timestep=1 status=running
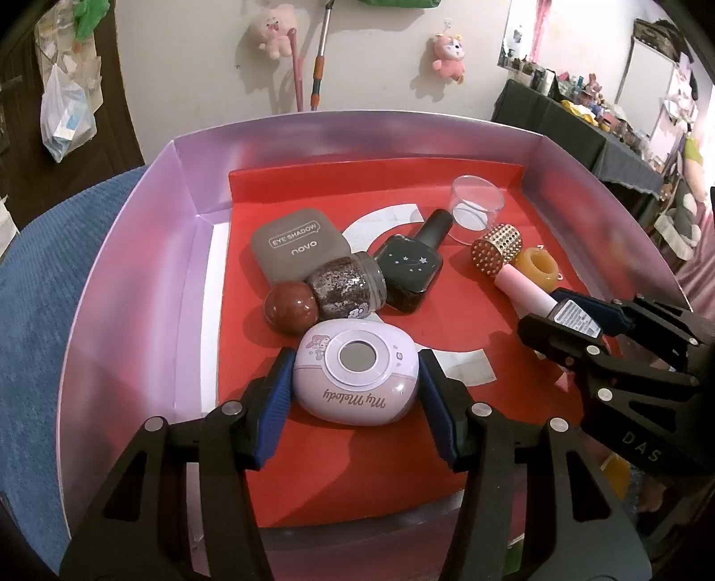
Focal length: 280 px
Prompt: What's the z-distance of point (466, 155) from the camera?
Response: about 7.8 inches

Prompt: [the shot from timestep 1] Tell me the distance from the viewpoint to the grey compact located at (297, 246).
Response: about 5.6 inches

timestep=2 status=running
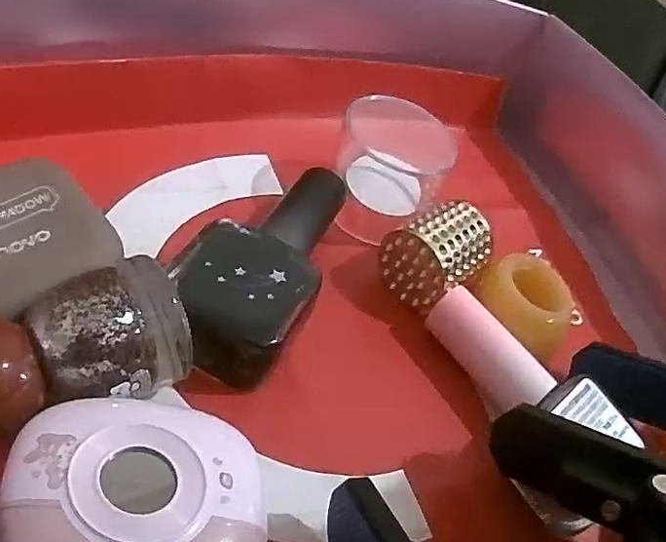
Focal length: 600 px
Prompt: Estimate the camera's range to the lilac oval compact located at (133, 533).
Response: about 3.5 inches

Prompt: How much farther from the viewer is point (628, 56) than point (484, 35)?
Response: about 32.4 inches

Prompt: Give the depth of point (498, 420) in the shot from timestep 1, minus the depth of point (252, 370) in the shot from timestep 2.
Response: -2.9 inches

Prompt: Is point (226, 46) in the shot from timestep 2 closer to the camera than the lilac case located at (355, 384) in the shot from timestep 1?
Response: no

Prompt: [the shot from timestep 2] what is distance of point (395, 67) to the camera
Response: about 9.2 inches

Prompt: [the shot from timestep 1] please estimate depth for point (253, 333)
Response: about 5.2 inches

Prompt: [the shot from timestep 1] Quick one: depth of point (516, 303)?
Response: about 5.8 inches

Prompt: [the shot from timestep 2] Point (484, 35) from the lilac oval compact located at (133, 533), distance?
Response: about 9.2 inches

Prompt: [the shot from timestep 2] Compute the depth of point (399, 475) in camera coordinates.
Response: about 5.7 inches

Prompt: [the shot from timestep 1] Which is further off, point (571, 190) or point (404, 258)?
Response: point (571, 190)

